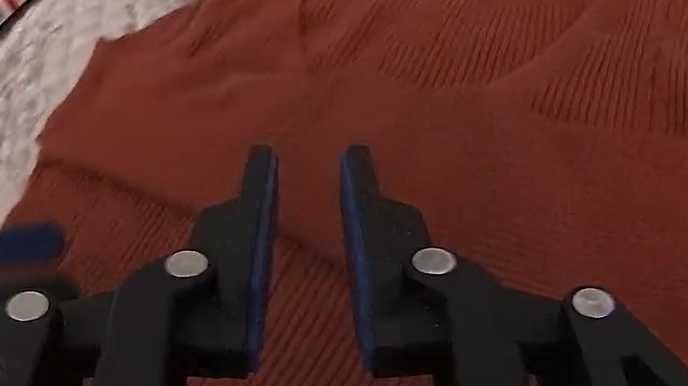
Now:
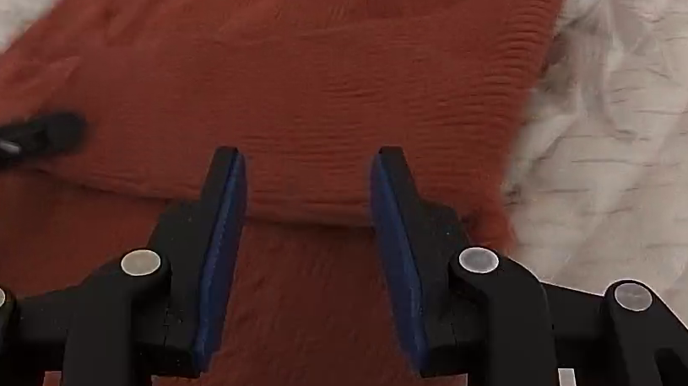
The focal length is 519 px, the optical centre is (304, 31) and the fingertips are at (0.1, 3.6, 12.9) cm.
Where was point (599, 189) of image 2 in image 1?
out of view
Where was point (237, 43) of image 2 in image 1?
[513, 118]
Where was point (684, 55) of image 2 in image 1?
out of view
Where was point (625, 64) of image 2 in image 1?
out of view
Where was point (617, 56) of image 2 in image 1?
out of view
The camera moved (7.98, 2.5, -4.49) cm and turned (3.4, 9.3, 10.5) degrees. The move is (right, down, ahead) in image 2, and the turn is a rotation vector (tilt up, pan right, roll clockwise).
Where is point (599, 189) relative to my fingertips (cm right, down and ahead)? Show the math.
Match in image 1: out of view, so can't triangulate
Estimated depth: about 12.3 cm
Right of the camera: about 8.3 cm
Down from the camera: about 4.4 cm
Offset = (right, down, depth) - fingertips = (8.3, 4.4, 12.3) - (0.1, 3.6, 12.9) = (8.2, 0.8, -0.6) cm
Between the fingers? no
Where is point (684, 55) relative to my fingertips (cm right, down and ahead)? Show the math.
Match in image 1: out of view, so can't triangulate
Estimated depth: about 13.7 cm
Right of the camera: about 12.5 cm
Down from the camera: about 0.8 cm
Offset = (right, down, depth) - fingertips = (12.5, 0.8, 13.7) - (0.1, 3.6, 12.9) = (12.4, -2.8, 0.8) cm
Between the fingers? no
